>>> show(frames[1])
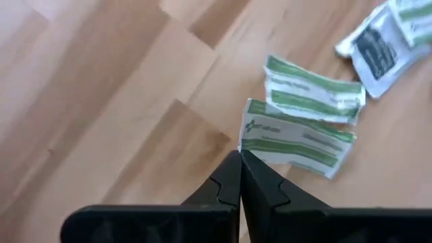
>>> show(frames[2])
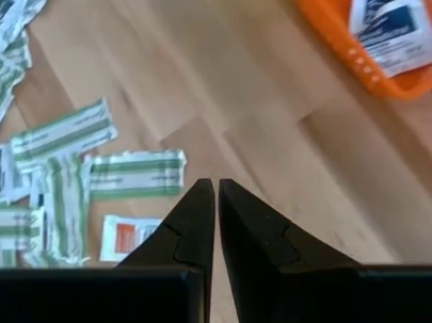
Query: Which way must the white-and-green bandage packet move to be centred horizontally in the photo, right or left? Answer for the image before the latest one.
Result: Left
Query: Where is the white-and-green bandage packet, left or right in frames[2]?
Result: Left
